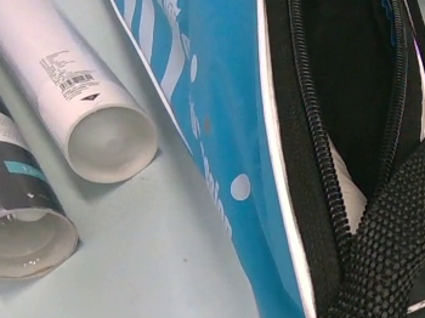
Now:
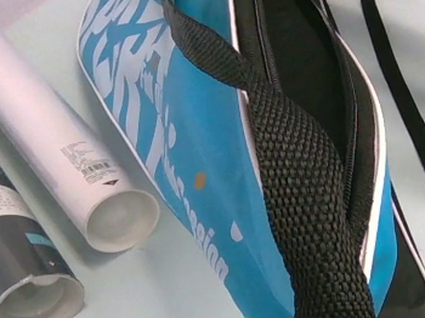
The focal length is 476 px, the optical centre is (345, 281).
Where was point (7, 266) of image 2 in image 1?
out of view
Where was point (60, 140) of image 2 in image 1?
[40, 49]
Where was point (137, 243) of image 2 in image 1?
[138, 171]
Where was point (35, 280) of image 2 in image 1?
[14, 215]
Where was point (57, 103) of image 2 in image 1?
[46, 8]
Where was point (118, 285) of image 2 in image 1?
[116, 221]
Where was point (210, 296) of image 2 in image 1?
[215, 233]
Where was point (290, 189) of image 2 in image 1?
moved
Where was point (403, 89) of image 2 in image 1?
out of view
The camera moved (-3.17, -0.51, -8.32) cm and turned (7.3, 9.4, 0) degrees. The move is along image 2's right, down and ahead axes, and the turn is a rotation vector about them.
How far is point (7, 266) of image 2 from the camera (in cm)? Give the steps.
In image 1: out of view, so can't triangulate
Estimated depth ~ 34.8 cm
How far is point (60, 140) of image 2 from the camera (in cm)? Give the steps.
In image 1: (40, 49)
Lens distortion: small
With the camera's turn undone = (40, 49) rotated by (-7.3, -9.4, 0) degrees = (-62, 96)
Shift in x = -62 - 60 = -122 px
Pixels from centre = -62 - 345 = -407 px
Depth = (focal length * move right - pixels from centre * move ahead) / shift = (476 * (-3.17) - (-407) * (-8.32)) / (-122) = (-1508.92 - 3386.24) / (-122) = -4895.16 / (-122) = 40.1 cm
